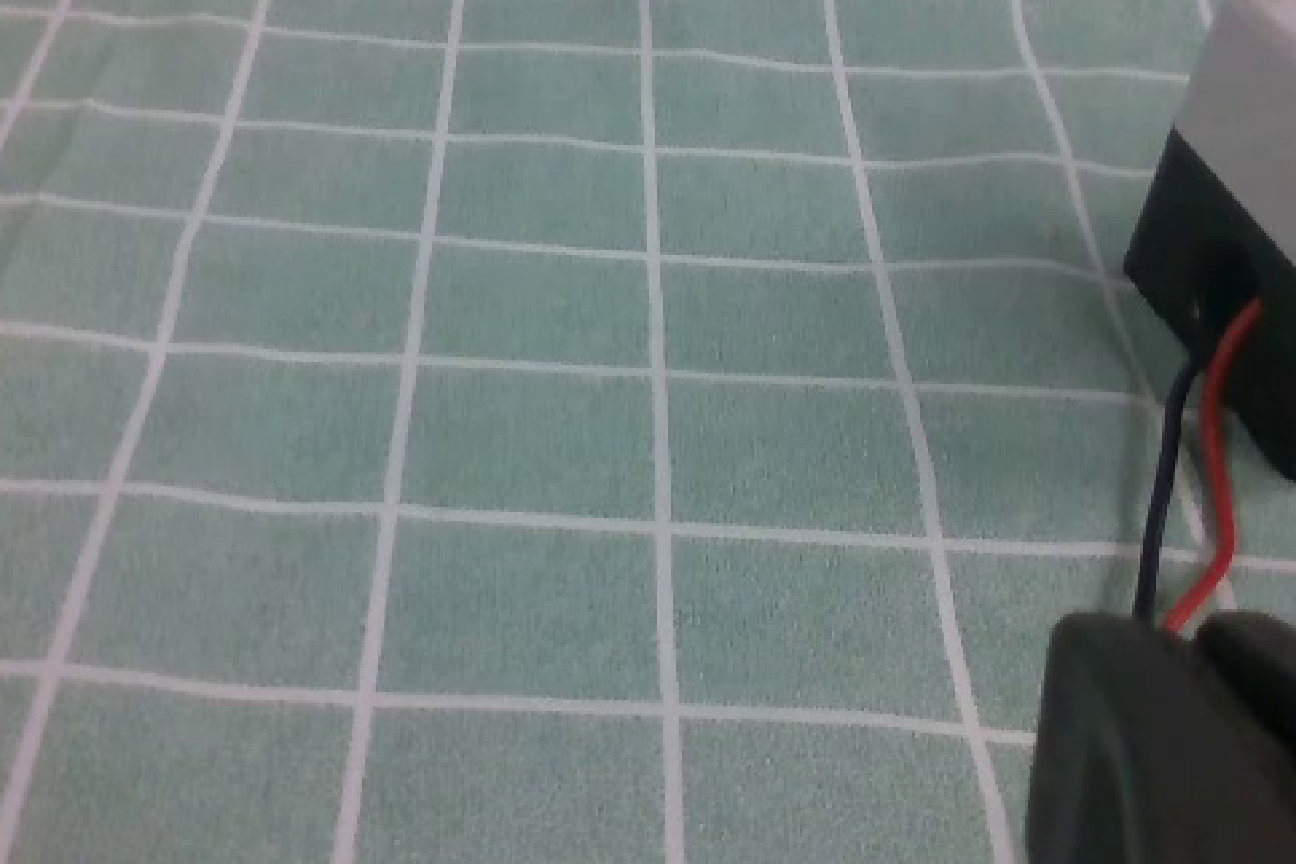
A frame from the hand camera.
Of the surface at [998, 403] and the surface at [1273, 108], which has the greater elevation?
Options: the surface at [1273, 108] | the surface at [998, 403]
the surface at [1273, 108]
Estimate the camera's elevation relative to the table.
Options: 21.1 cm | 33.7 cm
21.1 cm
